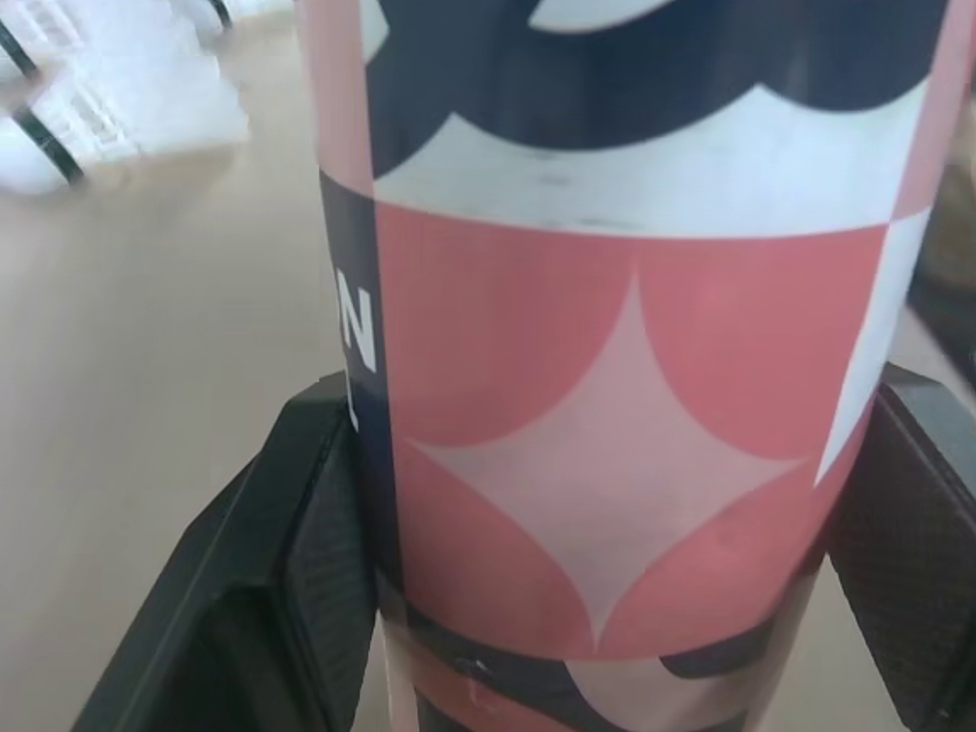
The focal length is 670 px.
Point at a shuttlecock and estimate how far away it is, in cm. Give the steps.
Pixel: (112, 109)
Endpoints: (94, 57), (122, 162)
Apparent size = sqrt((122 - 94)**2 + (162 - 57)**2) = 109 px
Physical size ~ 3.6 cm
Distance from the camera = focal length * physical size / apparent size = 670 * 3.6 / 109 = 22.1 cm
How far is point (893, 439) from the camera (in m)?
0.067
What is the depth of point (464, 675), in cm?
6.8
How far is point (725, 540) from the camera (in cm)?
5.9
